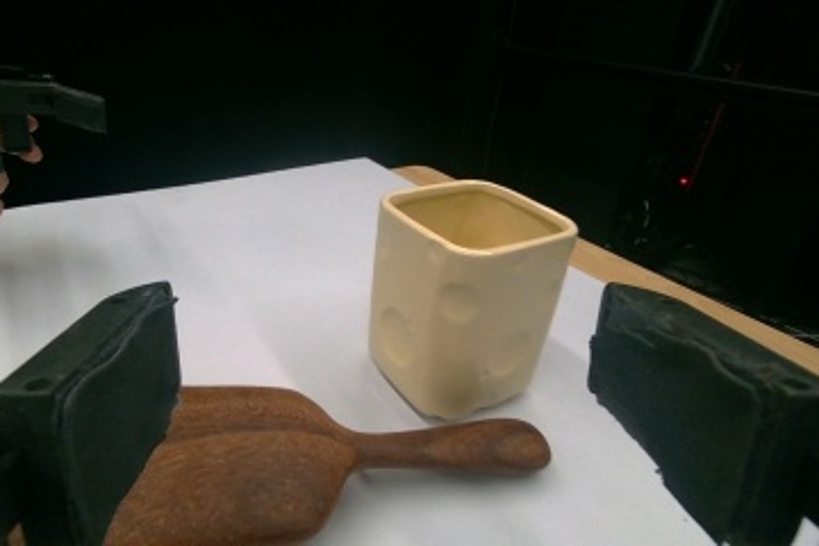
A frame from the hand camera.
### If the image is read out row by row starting from the top, is the cup reached before the handle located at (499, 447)?
yes

### After a quarter turn clockwise of the image, which of the cup or the handle lies closer to the left edge?
the handle

